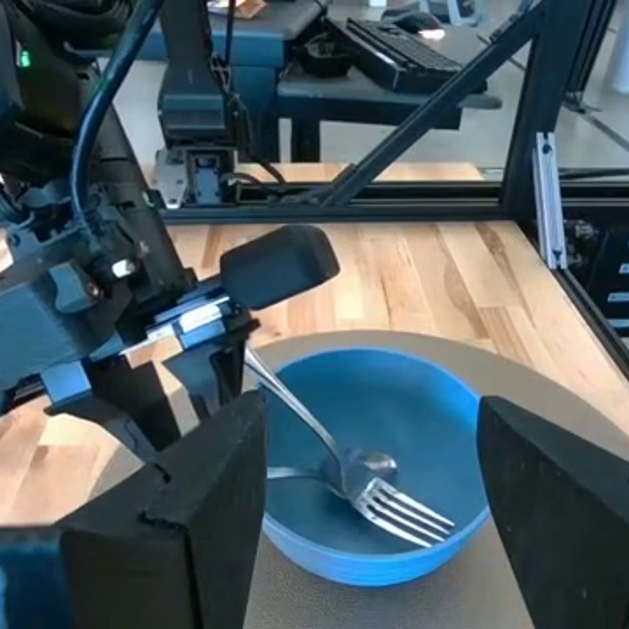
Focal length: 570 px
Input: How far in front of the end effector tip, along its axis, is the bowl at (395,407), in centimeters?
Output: Roughly 24 cm.
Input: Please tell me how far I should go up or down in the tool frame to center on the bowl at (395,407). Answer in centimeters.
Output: Shift 13 cm down.
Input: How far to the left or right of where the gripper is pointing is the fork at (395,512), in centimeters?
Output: Around 3 cm to the right.
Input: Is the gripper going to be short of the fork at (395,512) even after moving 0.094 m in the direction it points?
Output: yes
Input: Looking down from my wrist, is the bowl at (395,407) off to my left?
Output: no
